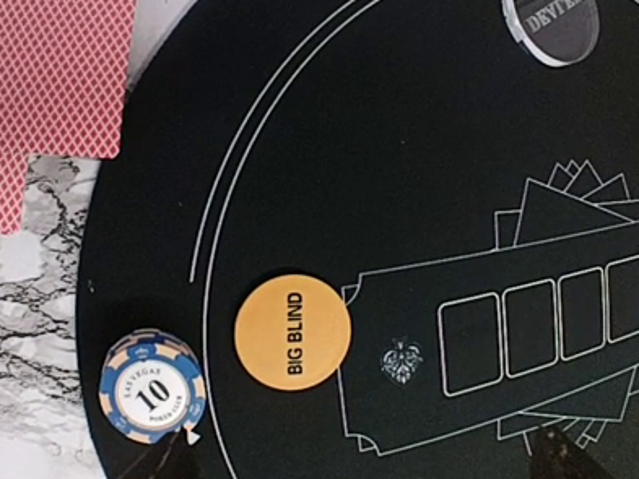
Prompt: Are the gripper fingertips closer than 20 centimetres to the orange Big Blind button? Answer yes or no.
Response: yes

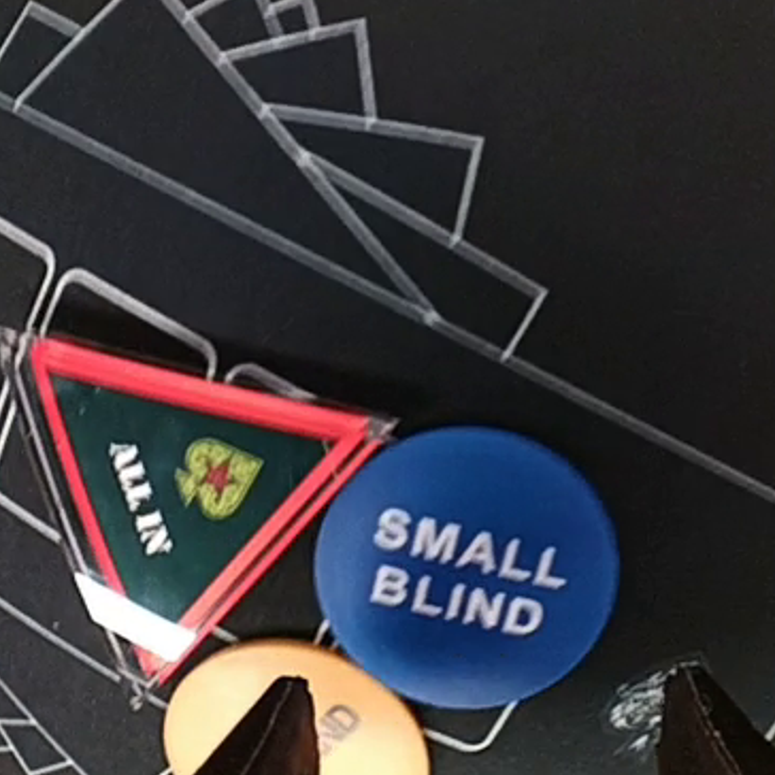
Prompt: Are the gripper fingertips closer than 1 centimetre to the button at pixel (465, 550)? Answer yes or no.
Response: no

